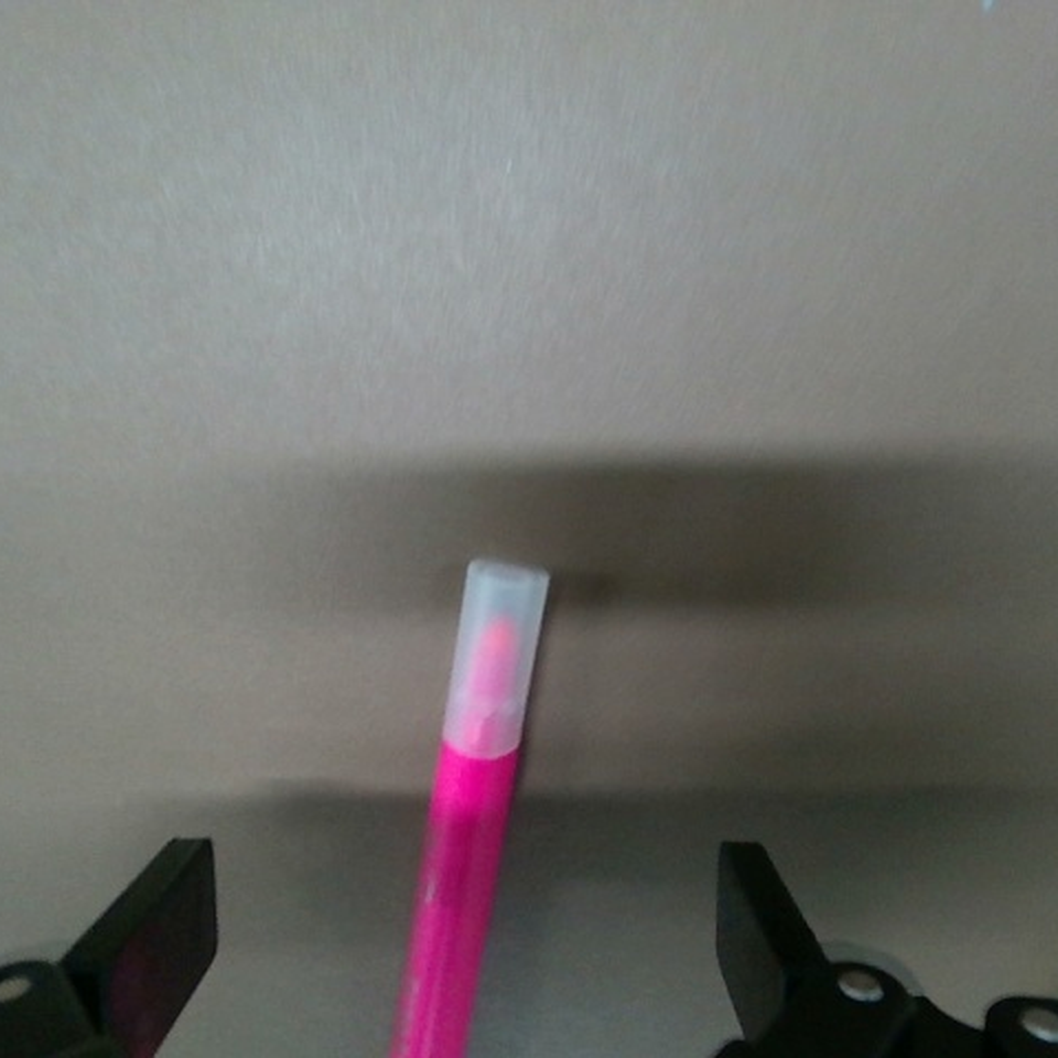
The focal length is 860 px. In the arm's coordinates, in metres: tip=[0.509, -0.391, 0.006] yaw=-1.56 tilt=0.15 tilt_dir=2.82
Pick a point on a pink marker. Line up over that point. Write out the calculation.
Pink marker: pixel (466, 880)
Where the gripper would land: (470, 854)
Gap right in the picture ≈ -0.001 m
Gap up in the picture ≈ -0.005 m
Picture right, in the arm's axes = (cos(yaw), sin(yaw)) = (cos(-1.56), sin(-1.56)) = (0.011, -1.000)
Picture up, in the arm's axes = (-sin(yaw), cos(yaw)) = (1.000, 0.011)
Move = gap right × picture right + gap up × picture up = -0.001 × (0.011, -1.000) + (-0.005) × (1.000, 0.011) = (-0.005, 0.001) m
Target = tip + move = (0.509, -0.391) + (-0.005, 0.001) = (0.504, -0.390) m
Length of the move = √((-0.005)² + 0.001²) = 0.005 m
Lined up already (within 0.02 m)? 0.005 < 0.02, so yes
